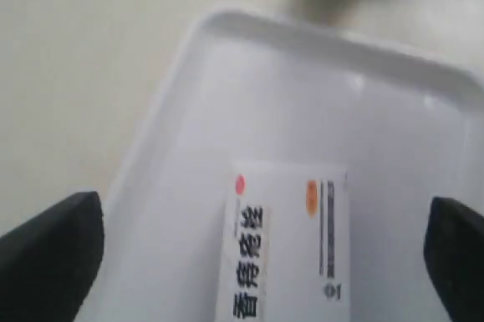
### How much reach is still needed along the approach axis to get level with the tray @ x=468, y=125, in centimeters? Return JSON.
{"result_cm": 12}

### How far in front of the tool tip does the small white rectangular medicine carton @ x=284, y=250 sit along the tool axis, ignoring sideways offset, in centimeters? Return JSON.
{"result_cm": 4}

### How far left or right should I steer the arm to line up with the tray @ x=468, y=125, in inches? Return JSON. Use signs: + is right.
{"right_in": 4}

